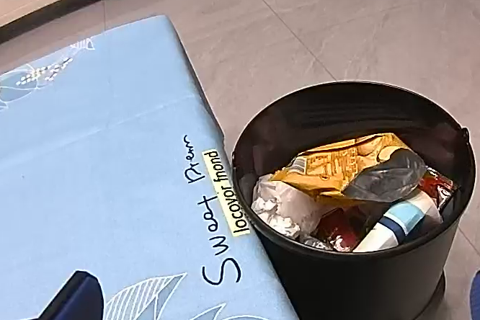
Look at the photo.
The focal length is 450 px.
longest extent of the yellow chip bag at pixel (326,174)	4.9 inches
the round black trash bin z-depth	14.5 inches
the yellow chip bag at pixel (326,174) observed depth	14.7 inches
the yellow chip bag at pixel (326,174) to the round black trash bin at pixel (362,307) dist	4.8 inches
